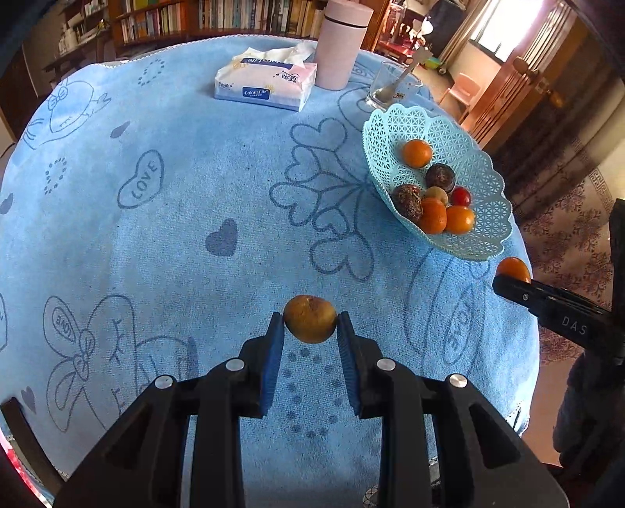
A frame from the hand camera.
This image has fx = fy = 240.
> Need depth of pixel (308, 228) from the camera. (in inches)
9
> Is the gap between the camera and pixel (374, 59) smaller than 30 inches? Yes or no?
Yes.
> Which is the more distant of pixel (126, 176) and pixel (168, 341)?
pixel (126, 176)
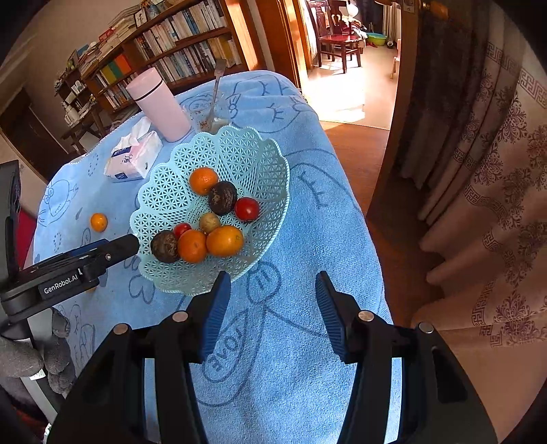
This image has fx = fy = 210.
> Need depth of pixel (128, 336) from the camera. (in inches)
2
> Is the gap between the camera and pixel (305, 373) smaller than 3 inches? Yes or no?
No.
> Which is the more distant of pixel (329, 161) and pixel (356, 360)?
pixel (329, 161)
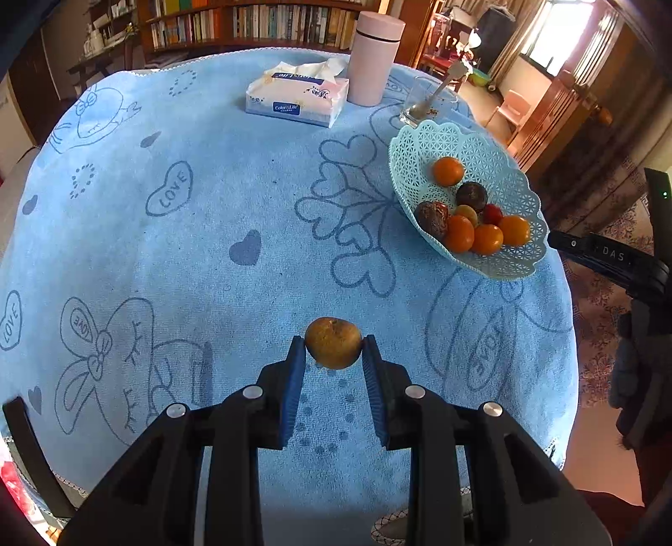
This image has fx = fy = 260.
> Need depth of pixel (440, 352) from the camera. (in inches)
9
> Is the gap between the camera and pixel (421, 271) smaller than 16 inches? Yes or no?
Yes.
> Which is the more distant of pixel (442, 180) and pixel (240, 364)?
pixel (442, 180)
